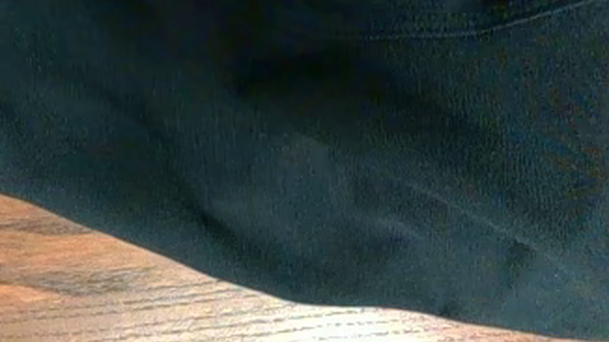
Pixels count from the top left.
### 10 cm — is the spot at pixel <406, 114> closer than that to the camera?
No.

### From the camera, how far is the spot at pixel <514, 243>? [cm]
18.2 cm.

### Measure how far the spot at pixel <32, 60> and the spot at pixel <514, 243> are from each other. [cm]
14.6 cm.

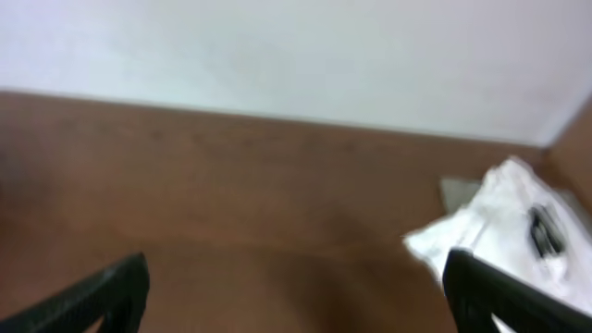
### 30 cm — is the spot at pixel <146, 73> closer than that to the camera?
No.

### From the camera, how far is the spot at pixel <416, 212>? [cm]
51.2 cm.

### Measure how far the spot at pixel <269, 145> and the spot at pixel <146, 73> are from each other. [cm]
32.5 cm.

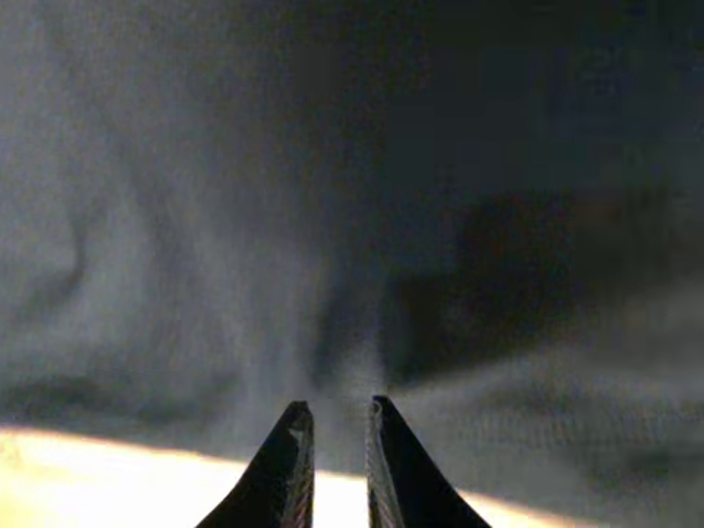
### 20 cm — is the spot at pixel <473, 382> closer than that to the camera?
Yes.

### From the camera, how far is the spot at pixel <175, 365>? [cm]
12.5 cm.

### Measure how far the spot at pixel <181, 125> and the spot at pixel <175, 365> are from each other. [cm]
6.6 cm.

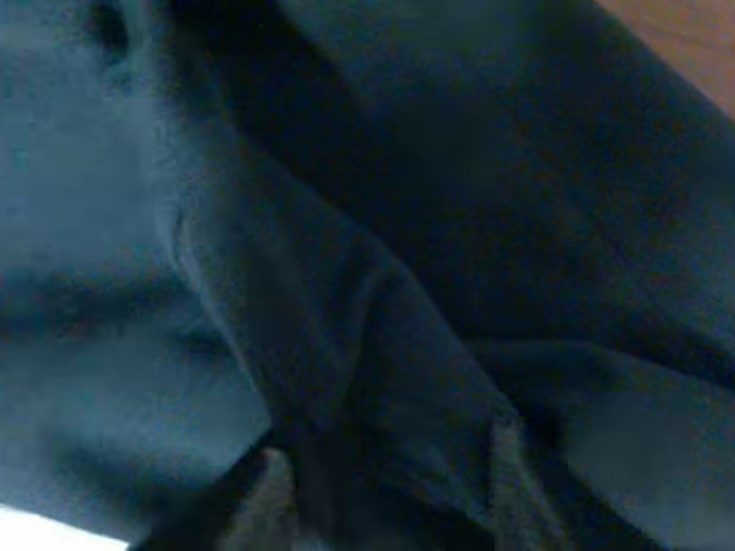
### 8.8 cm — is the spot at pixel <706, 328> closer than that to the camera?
No.

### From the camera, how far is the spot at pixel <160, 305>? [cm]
11.2 cm.

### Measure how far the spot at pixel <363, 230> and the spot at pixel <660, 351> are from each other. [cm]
8.3 cm.

